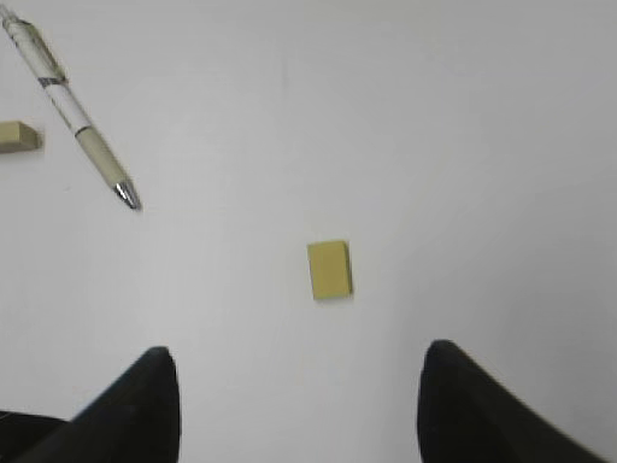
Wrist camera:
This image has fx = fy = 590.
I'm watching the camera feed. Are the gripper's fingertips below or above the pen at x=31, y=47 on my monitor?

Below

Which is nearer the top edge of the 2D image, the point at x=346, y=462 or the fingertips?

The fingertips

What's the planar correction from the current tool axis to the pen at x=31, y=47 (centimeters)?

Left: 15.2 cm; up: 4.5 cm

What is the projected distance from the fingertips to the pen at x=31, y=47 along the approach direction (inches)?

~10.9 in

